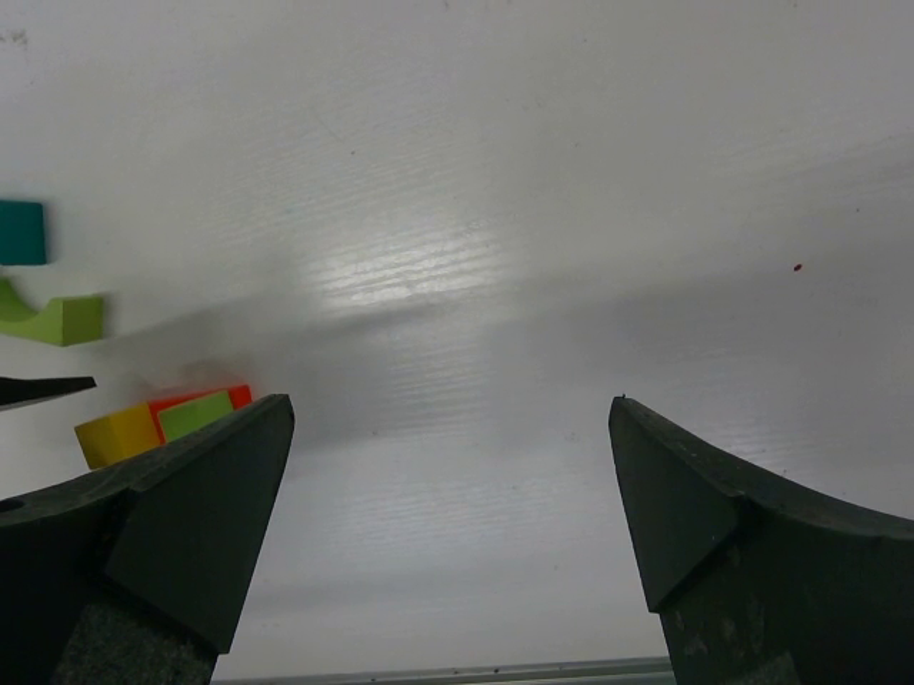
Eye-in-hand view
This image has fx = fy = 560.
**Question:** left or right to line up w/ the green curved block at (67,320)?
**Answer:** left

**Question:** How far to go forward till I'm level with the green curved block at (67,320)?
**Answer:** 11.3 cm

